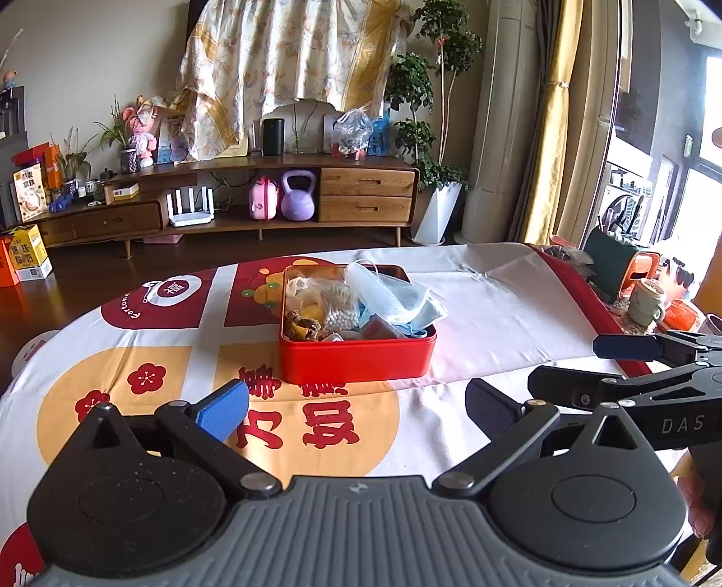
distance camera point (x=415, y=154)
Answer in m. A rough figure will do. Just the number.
1.7
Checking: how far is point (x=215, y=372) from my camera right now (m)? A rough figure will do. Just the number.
0.4
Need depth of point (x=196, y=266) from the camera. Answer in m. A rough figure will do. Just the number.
1.6
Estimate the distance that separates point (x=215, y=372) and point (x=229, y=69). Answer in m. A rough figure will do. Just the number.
1.7
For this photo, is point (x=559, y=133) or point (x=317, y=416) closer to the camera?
point (x=317, y=416)
